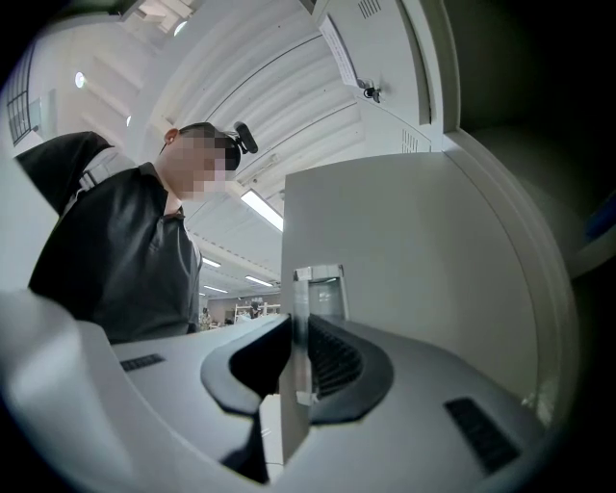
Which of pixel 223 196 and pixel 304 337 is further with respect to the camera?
pixel 223 196

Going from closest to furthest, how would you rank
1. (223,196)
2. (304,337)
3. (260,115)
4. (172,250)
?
1. (304,337)
2. (172,250)
3. (260,115)
4. (223,196)

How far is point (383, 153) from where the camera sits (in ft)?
1.258

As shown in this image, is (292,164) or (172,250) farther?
(292,164)

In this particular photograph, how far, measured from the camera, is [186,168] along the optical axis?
250mm

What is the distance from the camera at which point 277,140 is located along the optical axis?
4.710 ft

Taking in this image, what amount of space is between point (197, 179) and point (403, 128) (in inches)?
18.18

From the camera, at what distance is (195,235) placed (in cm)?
285.5

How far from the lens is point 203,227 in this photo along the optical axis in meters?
2.656

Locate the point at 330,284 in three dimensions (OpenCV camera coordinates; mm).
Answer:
(22, 30, 111)

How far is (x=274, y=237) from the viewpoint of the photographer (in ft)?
10.134

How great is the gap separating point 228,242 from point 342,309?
11.495 feet

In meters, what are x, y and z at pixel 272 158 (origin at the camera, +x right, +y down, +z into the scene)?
(-0.367, -1.092, 1.637)

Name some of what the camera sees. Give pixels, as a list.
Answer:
- door panel (414, 249)

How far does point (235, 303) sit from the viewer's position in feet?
14.593

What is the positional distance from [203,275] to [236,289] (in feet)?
3.768

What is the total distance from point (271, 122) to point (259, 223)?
1752 mm

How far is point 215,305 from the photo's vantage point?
444.2cm
